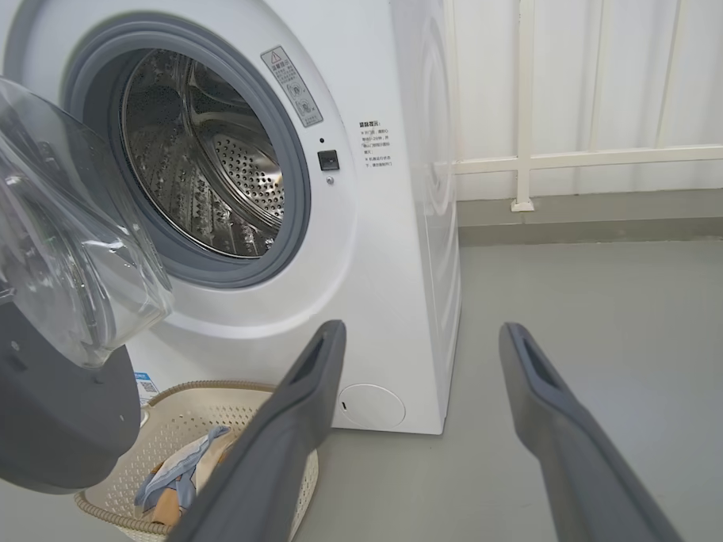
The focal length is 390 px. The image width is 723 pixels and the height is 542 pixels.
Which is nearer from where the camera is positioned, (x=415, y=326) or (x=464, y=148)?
(x=415, y=326)

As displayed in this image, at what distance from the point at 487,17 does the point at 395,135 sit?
2.836ft

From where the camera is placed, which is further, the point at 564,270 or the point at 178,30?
the point at 564,270

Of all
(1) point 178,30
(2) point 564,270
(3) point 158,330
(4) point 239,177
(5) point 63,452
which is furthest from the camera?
(2) point 564,270

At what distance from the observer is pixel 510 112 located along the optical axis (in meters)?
1.092

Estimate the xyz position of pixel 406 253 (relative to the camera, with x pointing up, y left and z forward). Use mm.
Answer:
(21, -51, 453)

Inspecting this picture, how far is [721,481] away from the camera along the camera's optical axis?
1.495 feet

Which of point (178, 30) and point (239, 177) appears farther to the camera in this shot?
point (239, 177)

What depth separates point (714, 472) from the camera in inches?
18.43

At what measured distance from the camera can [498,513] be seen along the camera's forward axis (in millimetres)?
502

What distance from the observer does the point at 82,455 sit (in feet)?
0.937

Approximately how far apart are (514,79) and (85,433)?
3.855 ft

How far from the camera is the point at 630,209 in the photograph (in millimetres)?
1060

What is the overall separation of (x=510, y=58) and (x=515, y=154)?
0.266 m

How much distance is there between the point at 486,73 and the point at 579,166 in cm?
42.0

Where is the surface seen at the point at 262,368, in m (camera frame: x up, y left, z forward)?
(-0.150, 0.151, 0.626)

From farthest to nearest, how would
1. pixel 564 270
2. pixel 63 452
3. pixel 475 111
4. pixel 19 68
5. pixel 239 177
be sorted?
pixel 475 111
pixel 564 270
pixel 239 177
pixel 19 68
pixel 63 452

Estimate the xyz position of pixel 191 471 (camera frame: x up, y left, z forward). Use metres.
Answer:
(-0.288, 0.244, 0.593)

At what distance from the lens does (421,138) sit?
0.446 meters

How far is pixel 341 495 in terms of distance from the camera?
577 mm

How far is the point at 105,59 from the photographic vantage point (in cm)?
45.2

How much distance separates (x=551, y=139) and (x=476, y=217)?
1.038ft

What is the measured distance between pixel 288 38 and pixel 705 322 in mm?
890
